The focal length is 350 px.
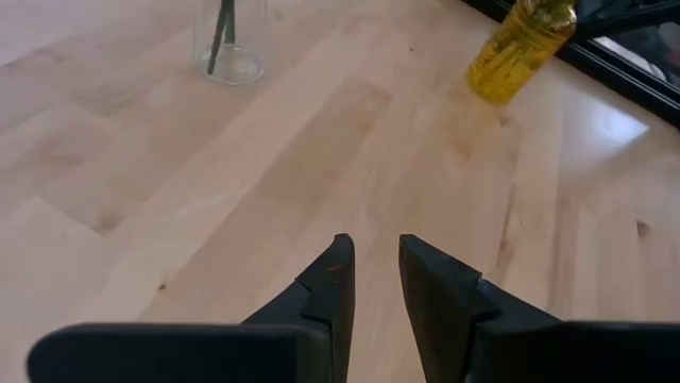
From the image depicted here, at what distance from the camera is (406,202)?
0.274 metres

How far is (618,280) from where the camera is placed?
0.299 metres

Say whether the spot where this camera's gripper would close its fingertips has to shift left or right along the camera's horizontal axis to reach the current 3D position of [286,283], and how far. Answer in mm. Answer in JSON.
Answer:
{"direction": "left", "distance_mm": 45}

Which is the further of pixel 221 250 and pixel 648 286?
pixel 648 286

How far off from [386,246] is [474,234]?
8.1cm

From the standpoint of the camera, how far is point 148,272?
0.192m

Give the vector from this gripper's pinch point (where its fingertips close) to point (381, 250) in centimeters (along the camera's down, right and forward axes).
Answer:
(2.0, 1.8, 13.5)

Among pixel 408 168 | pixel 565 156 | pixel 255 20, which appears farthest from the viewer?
pixel 565 156

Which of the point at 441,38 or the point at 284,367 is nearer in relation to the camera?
the point at 284,367

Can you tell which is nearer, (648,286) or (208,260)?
(208,260)

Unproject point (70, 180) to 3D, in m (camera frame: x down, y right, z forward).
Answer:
(-0.009, -0.164, 0.206)

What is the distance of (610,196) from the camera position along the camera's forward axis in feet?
1.183

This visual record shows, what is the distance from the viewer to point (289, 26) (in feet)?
1.154

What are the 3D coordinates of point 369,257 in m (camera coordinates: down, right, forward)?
(0.044, 0.018, 0.239)

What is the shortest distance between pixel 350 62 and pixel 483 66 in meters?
0.145

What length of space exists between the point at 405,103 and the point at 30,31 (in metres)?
0.308

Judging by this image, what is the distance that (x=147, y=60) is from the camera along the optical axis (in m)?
0.273

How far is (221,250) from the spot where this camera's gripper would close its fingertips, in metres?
0.133

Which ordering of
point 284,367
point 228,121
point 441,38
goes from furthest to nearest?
point 441,38
point 228,121
point 284,367

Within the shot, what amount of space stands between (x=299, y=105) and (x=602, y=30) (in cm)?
45.6

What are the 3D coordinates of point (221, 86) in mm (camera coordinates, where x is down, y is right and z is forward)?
(-89, -99, 281)

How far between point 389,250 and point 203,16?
0.274 m

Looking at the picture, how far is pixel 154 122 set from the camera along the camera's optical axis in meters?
0.244

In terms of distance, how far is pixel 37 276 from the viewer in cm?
17.6

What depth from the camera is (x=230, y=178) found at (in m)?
0.239

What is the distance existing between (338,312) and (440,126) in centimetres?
30.1

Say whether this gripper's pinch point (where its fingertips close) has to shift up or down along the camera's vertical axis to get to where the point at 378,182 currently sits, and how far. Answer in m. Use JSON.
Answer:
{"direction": "up", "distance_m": 0.029}
